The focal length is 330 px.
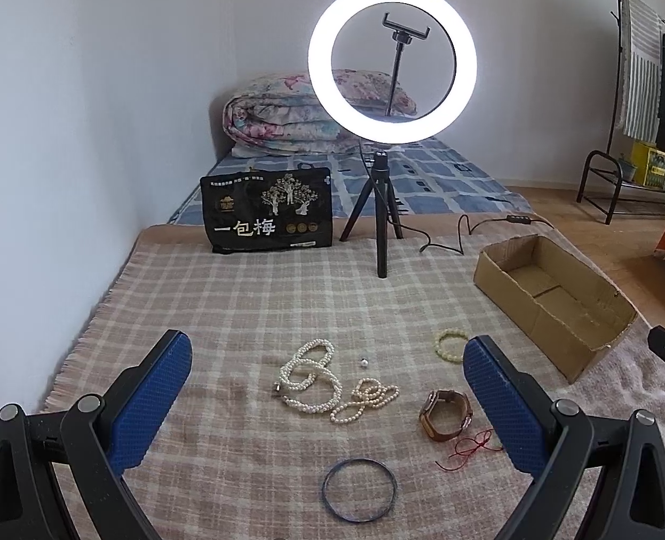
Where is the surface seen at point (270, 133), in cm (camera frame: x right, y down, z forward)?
(-23.1, -50.5, 113.6)

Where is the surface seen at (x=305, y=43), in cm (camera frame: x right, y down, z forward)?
(-13.3, -113.1, 136.5)

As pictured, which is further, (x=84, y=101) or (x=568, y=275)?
(x=568, y=275)

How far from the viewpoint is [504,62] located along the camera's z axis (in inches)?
55.86

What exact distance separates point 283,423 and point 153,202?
1.993ft

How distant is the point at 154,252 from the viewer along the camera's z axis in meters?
0.59

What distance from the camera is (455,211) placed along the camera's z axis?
2.592 feet

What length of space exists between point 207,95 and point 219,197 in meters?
0.73

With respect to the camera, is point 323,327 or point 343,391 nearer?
point 343,391

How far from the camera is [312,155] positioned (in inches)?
46.89

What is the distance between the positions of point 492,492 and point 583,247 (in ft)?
4.88

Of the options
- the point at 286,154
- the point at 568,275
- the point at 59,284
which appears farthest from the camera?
the point at 286,154

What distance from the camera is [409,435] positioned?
12.12 inches

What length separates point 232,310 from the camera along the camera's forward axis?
1.532 feet

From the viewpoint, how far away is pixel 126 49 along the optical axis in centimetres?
44.6

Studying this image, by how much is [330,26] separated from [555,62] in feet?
6.45

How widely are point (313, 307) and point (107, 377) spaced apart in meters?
0.31

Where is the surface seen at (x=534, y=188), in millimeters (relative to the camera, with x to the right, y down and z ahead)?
(1363, -518, 1859)

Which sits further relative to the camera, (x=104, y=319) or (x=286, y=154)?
(x=286, y=154)

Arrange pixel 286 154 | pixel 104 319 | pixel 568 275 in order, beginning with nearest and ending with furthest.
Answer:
pixel 104 319 → pixel 568 275 → pixel 286 154

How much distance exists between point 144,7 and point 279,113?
68.5 cm

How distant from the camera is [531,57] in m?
1.38

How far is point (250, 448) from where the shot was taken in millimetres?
293
